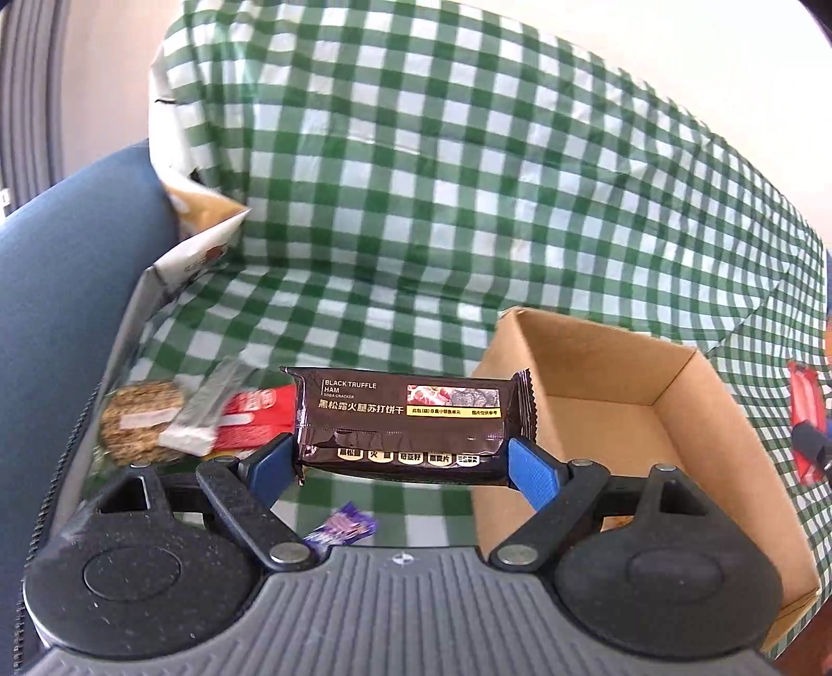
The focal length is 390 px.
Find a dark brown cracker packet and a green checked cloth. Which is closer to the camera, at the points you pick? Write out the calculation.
Dark brown cracker packet: pixel (368, 423), depth ≈ 13.6 cm
Green checked cloth: pixel (434, 167), depth ≈ 45.9 cm
Depths: 13.6 < 45.9
Closer to the camera: dark brown cracker packet
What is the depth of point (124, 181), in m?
0.313
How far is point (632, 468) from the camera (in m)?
0.348
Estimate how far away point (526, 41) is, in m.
0.401
